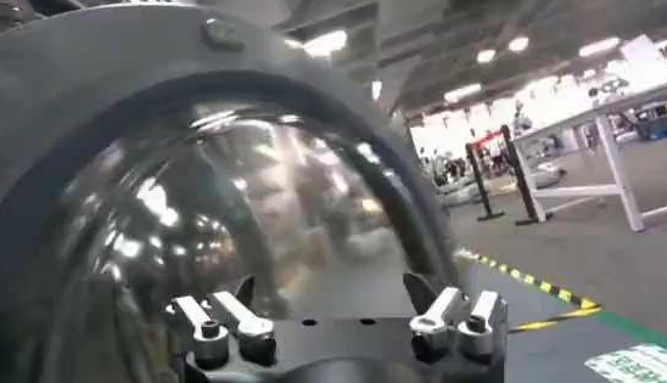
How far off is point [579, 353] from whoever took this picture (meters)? 1.263 meters.
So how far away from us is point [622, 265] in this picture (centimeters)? 191.5 centimeters.
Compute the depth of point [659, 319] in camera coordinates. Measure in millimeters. 1313 millimeters.
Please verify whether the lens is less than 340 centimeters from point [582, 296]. Yep.
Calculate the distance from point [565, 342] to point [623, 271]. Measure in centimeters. 70.3 centimeters.
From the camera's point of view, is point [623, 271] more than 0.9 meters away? Yep.
